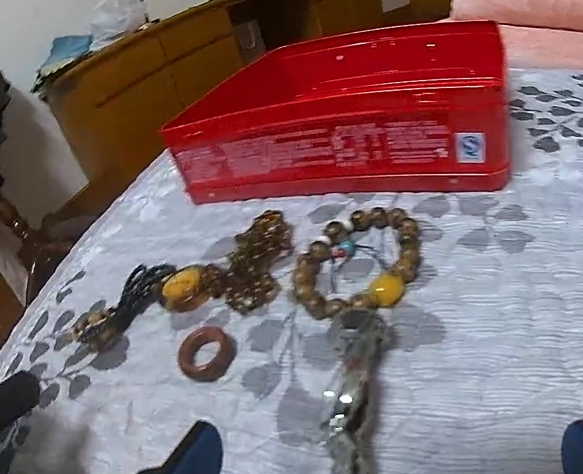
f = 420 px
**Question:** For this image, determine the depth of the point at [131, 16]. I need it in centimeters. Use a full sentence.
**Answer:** The point at [131, 16] has a depth from the camera of 153cm.

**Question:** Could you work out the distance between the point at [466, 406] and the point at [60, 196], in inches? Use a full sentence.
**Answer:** The distance from the point at [466, 406] to the point at [60, 196] is 83in.

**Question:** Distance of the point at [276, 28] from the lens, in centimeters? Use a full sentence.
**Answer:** The point at [276, 28] is at a depth of 231cm.

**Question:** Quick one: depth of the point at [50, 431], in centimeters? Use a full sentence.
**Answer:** The distance from the camera to the point at [50, 431] is 20cm.

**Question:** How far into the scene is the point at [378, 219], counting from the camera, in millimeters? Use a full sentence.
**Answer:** The camera sees the point at [378, 219] at a depth of 233mm.

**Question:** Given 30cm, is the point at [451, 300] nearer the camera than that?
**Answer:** Yes

